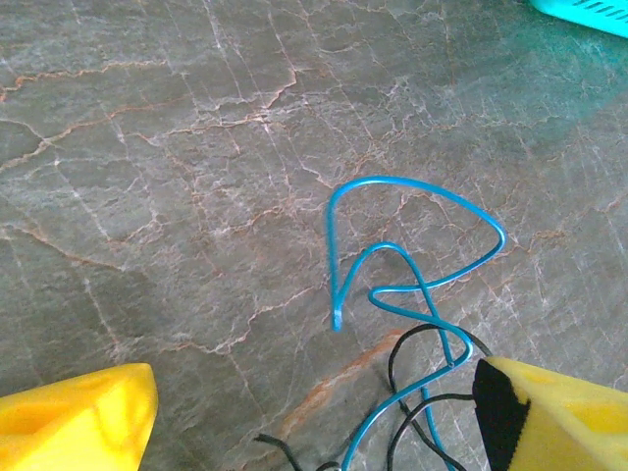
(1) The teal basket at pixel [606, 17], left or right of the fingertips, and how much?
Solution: About 0.158 meters right.
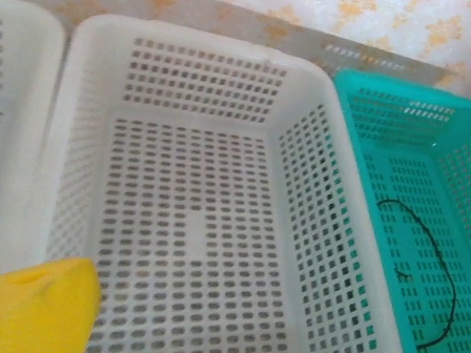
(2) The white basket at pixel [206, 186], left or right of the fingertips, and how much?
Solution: About 0.097 meters left.
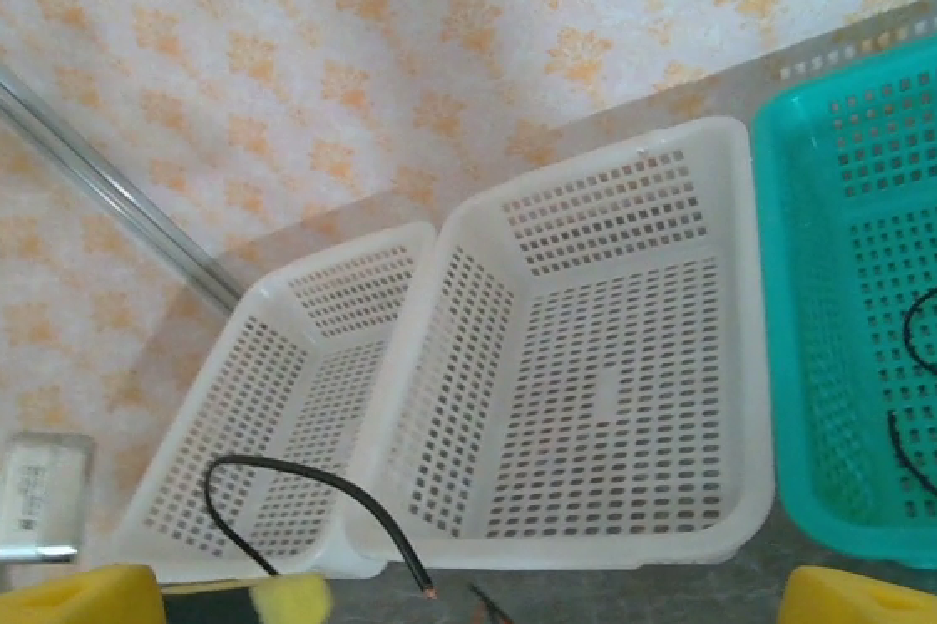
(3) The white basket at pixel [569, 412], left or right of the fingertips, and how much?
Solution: About 0.078 meters right.
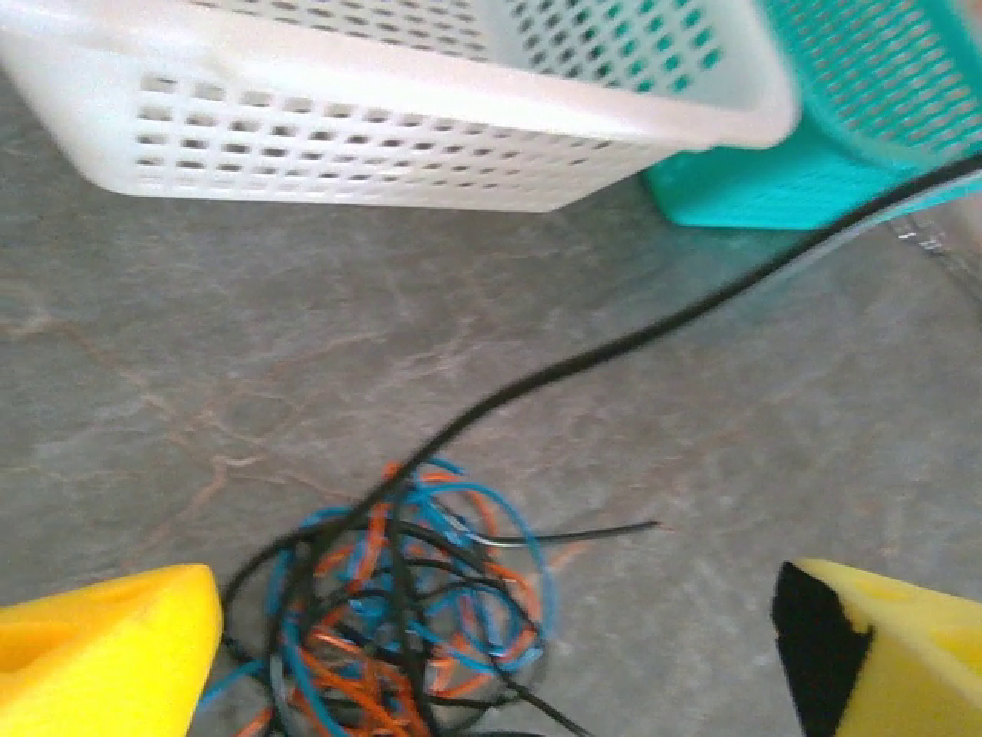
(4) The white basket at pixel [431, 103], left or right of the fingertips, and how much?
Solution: About 0.014 meters left.
